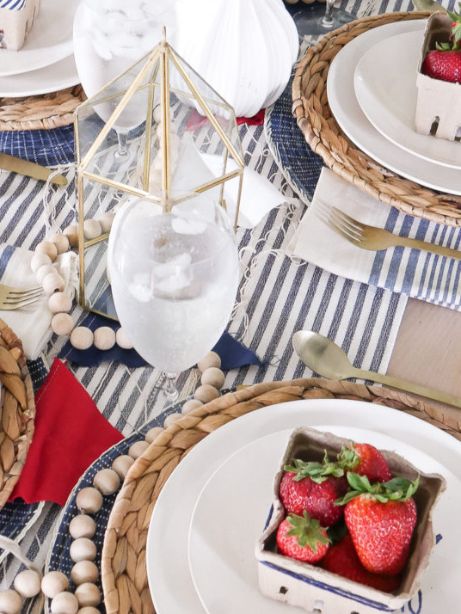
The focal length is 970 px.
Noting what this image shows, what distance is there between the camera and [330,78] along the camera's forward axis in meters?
1.13

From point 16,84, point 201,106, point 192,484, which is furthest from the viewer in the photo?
point 16,84

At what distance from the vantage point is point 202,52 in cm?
107

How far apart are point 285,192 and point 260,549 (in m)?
0.54

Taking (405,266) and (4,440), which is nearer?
(4,440)

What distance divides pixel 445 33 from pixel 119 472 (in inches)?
24.6

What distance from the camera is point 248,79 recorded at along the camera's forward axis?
3.62 feet

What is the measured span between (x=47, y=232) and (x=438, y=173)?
416 mm

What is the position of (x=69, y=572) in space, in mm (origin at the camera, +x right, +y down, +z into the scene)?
(-124, 204, 731)

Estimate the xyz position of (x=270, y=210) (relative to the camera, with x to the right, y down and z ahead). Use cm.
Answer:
(4, -10, 106)

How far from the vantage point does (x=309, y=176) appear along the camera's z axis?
109cm

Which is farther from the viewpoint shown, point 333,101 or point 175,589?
point 333,101

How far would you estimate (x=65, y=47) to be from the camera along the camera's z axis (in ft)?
3.69

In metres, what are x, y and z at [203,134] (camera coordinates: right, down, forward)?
(-0.03, -0.16, 0.93)

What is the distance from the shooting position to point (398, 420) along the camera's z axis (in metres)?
0.81

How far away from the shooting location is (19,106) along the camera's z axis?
3.56 feet

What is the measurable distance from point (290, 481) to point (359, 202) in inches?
18.6

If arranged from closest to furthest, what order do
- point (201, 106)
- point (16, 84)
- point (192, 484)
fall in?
point (192, 484), point (201, 106), point (16, 84)

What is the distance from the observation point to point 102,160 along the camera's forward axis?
0.91m

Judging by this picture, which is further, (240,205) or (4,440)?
(240,205)

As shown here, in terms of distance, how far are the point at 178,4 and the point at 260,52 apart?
0.35ft

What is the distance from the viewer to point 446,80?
1.03 metres

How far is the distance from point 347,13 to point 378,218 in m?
0.42
